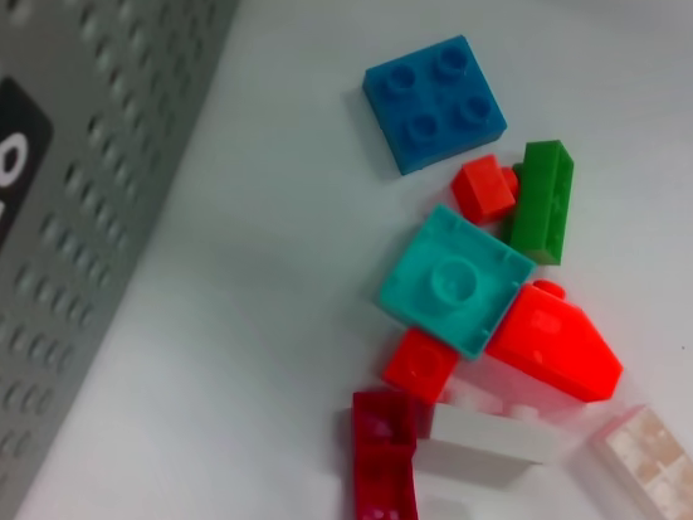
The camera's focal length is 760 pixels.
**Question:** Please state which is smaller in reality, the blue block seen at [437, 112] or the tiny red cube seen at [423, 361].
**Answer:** tiny red cube

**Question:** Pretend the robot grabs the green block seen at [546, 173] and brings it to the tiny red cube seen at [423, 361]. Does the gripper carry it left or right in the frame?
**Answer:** left

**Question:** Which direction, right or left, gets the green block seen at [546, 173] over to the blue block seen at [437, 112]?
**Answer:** left

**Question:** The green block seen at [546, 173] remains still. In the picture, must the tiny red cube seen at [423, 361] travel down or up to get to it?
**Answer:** up

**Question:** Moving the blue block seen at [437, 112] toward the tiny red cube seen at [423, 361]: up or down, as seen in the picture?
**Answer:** down

